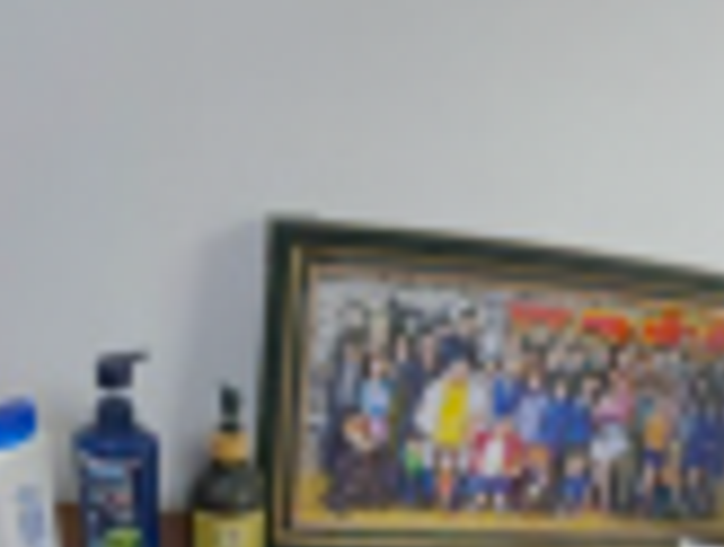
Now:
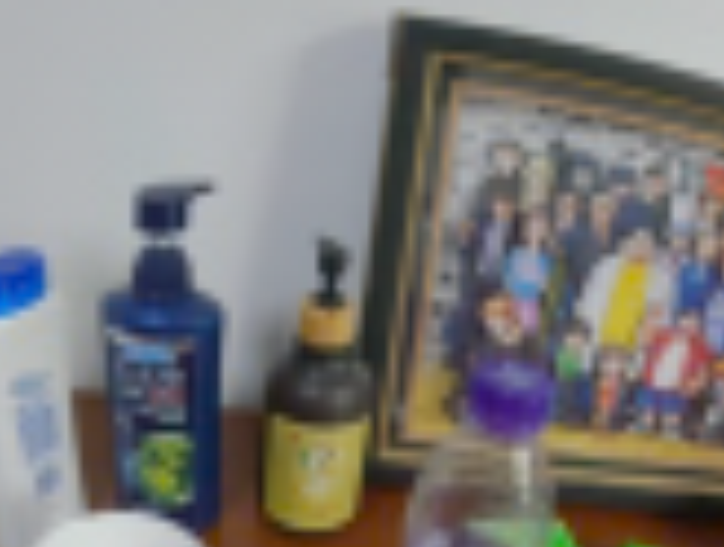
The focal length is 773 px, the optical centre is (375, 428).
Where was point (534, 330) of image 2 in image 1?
[384, 439]
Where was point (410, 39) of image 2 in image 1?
[279, 235]
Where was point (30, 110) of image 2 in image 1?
[7, 288]
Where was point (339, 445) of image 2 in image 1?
[244, 530]
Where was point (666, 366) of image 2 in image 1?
[489, 457]
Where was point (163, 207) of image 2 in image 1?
[114, 369]
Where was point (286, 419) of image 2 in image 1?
[205, 513]
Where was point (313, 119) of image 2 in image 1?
[216, 292]
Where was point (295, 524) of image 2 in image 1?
out of view
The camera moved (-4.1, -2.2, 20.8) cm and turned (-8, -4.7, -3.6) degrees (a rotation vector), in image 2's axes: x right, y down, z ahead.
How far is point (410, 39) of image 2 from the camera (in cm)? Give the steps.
Match in image 1: (279, 235)
Lens distortion: too large to triangulate
Depth ≈ 45.1 cm
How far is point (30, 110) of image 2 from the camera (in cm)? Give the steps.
Match in image 1: (7, 288)
Lens distortion: too large to triangulate
Depth ≈ 52.4 cm
